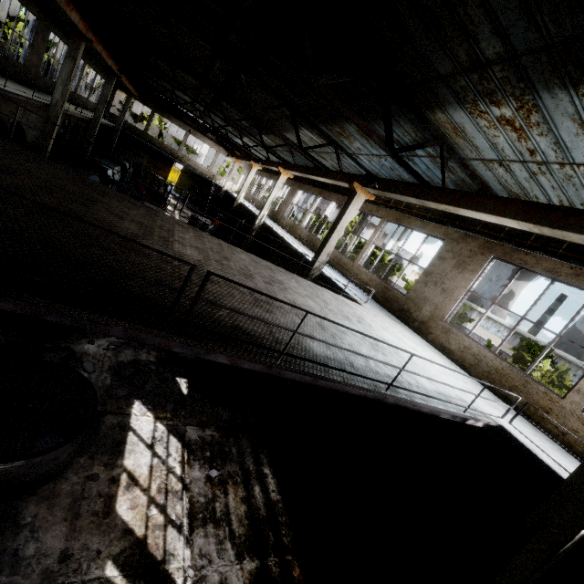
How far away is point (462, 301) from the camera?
9.98 meters

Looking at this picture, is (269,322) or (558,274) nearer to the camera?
(269,322)

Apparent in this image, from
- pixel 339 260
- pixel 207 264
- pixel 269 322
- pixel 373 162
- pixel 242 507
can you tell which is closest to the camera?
pixel 269 322

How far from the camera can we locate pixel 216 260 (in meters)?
5.51

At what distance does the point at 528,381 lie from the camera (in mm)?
7668

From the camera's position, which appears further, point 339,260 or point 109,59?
point 109,59

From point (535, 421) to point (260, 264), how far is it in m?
7.90

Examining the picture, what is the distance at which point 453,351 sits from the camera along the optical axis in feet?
31.3

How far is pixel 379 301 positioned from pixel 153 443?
32.7ft

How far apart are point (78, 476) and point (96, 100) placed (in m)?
39.9

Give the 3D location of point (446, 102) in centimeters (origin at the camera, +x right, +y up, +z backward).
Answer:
(374, 458, -706)

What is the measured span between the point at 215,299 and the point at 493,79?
22.1ft

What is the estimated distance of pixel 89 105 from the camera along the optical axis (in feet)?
97.0

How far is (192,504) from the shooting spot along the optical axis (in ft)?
18.0

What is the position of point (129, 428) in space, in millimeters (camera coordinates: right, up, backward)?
(-3438, -2880, -6164)

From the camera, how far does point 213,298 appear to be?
12.5 ft

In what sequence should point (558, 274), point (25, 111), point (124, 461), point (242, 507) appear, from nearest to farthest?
point (124, 461)
point (242, 507)
point (558, 274)
point (25, 111)

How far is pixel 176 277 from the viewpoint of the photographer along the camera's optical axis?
379cm

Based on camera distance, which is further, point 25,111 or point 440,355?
point 25,111

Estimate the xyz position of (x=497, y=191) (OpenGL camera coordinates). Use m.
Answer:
(6.80, 3.33, -9.66)

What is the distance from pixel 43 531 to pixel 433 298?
37.5ft

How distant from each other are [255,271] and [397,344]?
4.03 metres

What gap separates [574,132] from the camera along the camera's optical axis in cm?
572
